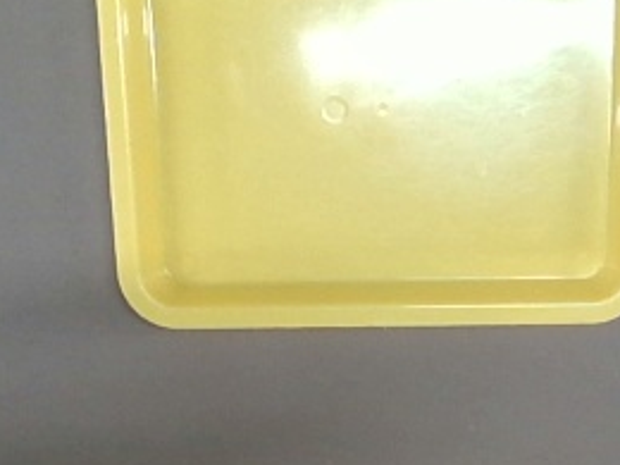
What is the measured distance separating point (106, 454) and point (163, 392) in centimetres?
6.0

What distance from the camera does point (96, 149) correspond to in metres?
0.60

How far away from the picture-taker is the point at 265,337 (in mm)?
605

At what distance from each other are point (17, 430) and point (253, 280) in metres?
0.19

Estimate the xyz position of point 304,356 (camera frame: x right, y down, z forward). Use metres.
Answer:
(-0.004, 0.082, 0.605)

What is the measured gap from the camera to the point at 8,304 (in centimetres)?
61.6

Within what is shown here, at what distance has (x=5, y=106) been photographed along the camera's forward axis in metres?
0.60

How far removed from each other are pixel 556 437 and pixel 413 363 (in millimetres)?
109

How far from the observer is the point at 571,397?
595 mm

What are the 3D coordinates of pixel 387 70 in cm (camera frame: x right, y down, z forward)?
(4.8, -9.7, 58.5)

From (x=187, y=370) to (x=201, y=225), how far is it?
0.10 metres

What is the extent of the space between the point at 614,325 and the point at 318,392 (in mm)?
199

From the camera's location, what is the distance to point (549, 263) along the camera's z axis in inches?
23.26

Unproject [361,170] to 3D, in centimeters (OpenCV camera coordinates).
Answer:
(3.3, -3.7, 59.2)

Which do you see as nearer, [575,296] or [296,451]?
[575,296]

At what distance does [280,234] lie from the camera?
0.60 metres

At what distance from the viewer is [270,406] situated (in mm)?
610

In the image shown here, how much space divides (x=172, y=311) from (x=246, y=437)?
10.3 cm

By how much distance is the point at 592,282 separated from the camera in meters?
0.58
